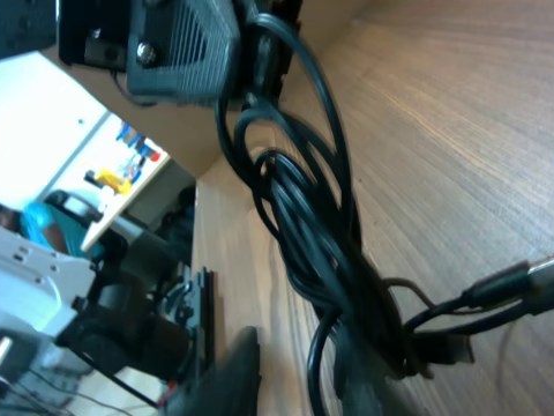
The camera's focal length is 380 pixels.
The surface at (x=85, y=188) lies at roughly 231 centimetres from the camera.
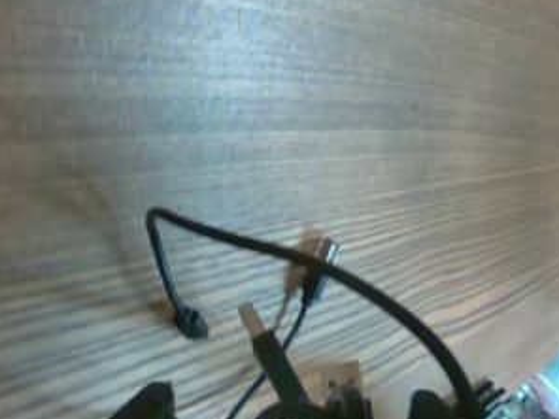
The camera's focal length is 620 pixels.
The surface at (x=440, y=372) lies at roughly 49 centimetres from the camera.
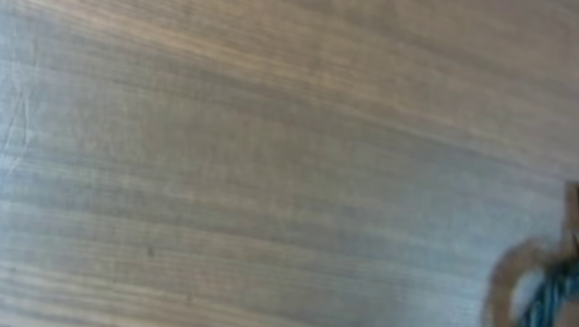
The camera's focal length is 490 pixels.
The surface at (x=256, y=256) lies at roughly 26 centimetres from the camera.
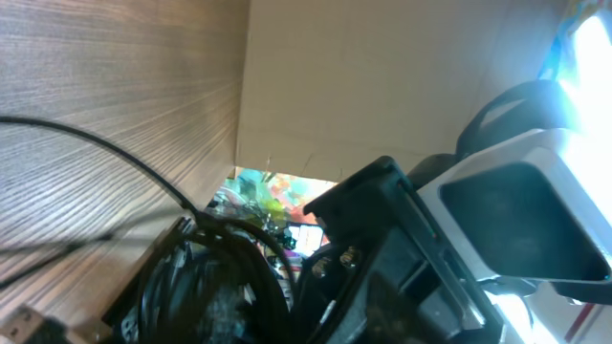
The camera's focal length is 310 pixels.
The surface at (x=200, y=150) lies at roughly 63 centimetres from the camera.
